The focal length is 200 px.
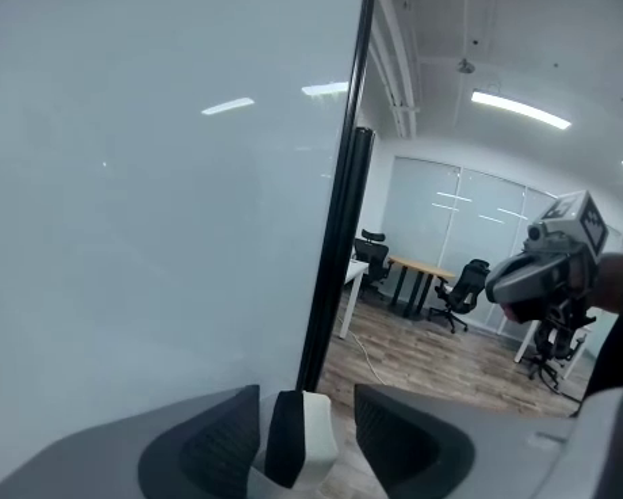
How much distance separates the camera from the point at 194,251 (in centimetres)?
6.5

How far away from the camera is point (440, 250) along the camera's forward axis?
3079 mm

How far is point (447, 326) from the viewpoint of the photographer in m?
2.600

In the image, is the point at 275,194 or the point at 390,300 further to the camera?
the point at 390,300

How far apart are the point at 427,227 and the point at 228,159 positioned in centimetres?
362.9

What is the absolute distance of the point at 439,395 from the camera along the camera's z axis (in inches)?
48.67

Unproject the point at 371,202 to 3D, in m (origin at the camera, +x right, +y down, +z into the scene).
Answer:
(0.999, -0.794, 3.385)

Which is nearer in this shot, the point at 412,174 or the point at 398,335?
the point at 398,335

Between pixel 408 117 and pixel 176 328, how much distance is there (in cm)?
360.9

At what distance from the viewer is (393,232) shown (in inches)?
130.74

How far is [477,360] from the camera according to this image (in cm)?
179.8

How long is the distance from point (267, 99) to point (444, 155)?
389.6 centimetres

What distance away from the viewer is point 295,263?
0.433 ft

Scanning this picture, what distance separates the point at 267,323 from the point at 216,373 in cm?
4.3

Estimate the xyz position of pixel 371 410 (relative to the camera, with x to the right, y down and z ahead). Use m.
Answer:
(0.026, 0.066, 0.068)

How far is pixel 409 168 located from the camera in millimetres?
3156

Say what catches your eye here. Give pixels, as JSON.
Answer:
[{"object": "eraser", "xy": [294, 445]}]

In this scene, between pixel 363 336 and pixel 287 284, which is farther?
pixel 363 336
